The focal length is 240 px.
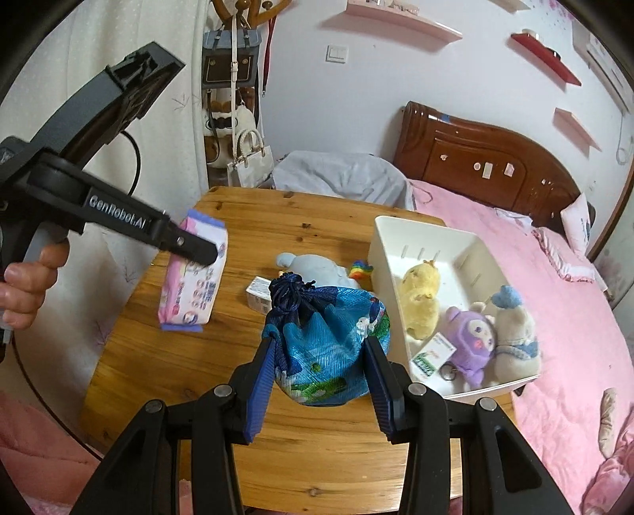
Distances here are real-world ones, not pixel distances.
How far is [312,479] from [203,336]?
23.5 cm

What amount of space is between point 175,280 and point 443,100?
1.274m

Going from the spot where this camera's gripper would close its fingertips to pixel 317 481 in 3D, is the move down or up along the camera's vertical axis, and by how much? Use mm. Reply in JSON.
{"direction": "down", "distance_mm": 184}

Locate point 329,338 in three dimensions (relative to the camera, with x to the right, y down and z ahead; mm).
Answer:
(4, 27, 110)

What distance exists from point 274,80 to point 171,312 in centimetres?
116.0

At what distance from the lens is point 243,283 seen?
38.3 cm

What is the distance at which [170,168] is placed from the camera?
0.482 meters

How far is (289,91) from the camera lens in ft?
2.862

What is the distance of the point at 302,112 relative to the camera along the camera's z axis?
37.37 inches

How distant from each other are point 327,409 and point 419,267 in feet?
0.784

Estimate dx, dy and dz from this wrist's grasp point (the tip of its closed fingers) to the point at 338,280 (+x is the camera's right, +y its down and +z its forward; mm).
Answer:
(23, -36, 210)

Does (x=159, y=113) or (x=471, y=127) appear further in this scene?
(x=471, y=127)

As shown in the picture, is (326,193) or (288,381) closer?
(288,381)

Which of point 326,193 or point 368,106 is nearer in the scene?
point 326,193

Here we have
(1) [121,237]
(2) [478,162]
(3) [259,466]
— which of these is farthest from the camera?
(2) [478,162]

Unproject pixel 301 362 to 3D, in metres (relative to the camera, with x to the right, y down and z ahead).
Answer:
(-0.008, 0.036, 0.103)

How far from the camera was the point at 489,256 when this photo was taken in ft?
1.279

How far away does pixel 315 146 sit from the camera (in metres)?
1.074

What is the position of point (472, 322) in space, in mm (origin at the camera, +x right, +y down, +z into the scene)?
(215, 60, 296)

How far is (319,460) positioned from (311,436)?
3.1 centimetres

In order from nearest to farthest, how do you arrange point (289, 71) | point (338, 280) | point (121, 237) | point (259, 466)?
point (259, 466) < point (338, 280) < point (121, 237) < point (289, 71)

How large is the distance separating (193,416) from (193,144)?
648 mm

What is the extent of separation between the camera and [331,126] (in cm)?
99.9

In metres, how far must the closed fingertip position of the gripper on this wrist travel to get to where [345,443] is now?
0.187

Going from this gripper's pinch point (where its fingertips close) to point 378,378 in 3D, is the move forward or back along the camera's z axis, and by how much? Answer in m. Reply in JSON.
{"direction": "back", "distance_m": 0.046}

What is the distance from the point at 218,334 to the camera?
31.5 cm

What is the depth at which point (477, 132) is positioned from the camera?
2.696 ft
